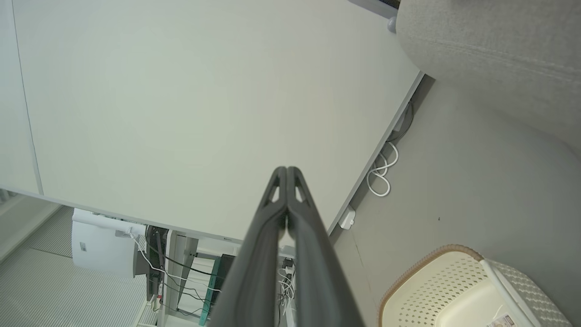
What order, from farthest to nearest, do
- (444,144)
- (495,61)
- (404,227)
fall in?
(404,227), (444,144), (495,61)

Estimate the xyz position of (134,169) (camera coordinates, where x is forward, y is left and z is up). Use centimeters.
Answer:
(77.6, 54.6, -2.8)

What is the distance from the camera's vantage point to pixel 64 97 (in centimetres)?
63.4

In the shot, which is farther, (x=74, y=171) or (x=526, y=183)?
(x=74, y=171)

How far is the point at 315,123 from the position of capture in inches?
28.86

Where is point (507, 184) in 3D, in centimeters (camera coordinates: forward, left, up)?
(43.3, -44.8, -4.8)

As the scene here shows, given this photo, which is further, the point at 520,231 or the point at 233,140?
the point at 233,140

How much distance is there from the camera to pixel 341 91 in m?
0.686

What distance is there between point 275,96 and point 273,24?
192 mm

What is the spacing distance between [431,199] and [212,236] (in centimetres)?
82.3

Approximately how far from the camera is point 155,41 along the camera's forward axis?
0.586m

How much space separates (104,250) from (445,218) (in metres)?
1.407

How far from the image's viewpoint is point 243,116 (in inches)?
27.82

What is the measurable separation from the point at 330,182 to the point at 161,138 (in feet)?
2.014

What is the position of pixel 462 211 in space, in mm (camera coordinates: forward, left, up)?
(509, -412, -120)

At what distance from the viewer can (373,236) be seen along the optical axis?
800mm

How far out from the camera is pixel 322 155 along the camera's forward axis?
793 mm

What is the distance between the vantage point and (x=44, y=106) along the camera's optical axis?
2.109 ft

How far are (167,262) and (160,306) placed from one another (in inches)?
18.42

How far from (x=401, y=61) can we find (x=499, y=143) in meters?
0.341

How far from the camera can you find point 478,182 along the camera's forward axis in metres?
0.491

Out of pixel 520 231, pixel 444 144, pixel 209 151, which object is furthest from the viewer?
pixel 209 151
